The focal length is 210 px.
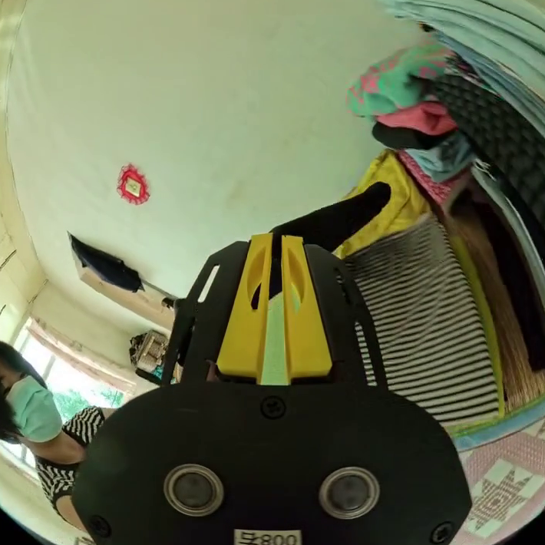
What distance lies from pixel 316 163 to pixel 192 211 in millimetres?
778

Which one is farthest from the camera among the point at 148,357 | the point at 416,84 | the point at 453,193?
the point at 148,357

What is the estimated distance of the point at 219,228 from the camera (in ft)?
4.271

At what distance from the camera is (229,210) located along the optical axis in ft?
3.907

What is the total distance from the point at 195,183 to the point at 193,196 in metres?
0.090

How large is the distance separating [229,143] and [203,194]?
0.350m

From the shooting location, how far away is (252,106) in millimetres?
745

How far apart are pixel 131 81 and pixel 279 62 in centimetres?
73.3

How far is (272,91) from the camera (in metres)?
0.687

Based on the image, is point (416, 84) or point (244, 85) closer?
point (416, 84)

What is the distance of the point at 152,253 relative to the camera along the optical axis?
5.145 ft

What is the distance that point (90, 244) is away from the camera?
159.2 centimetres

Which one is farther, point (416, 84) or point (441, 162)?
point (441, 162)

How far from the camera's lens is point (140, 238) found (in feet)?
4.774

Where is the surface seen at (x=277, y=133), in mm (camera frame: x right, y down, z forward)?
(21, -614, 833)

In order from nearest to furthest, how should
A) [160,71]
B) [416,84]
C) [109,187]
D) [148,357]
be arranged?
[416,84], [160,71], [109,187], [148,357]

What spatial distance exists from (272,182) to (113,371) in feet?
12.109

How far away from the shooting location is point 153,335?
279.2cm

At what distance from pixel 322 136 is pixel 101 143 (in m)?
1.262

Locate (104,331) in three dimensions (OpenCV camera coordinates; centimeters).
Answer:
(-275.6, 107.1, 290.5)

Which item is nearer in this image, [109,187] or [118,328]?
[109,187]

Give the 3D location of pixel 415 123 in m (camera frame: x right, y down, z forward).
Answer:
(0.338, -0.336, 0.355)

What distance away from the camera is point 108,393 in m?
2.632
